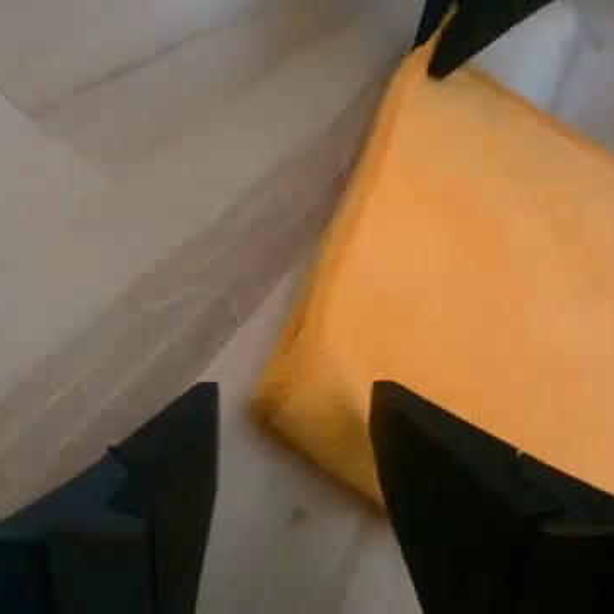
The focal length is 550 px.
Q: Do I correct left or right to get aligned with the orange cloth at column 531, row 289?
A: Right.
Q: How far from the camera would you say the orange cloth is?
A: 16.6 centimetres.
